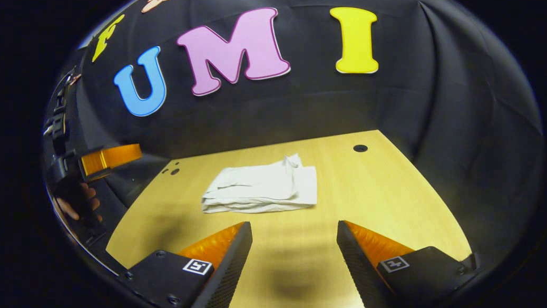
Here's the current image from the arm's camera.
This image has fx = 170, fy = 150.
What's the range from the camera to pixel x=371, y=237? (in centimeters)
9.9
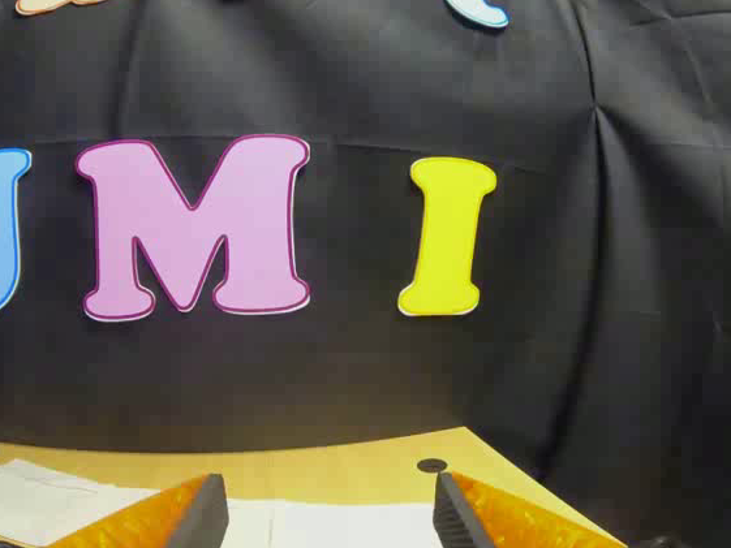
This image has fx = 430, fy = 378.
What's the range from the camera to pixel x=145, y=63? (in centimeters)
48.2
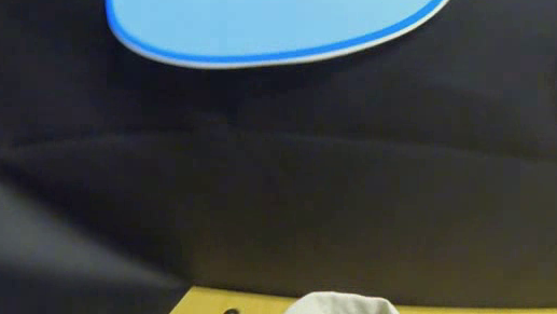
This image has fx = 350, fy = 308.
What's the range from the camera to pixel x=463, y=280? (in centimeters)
30.5
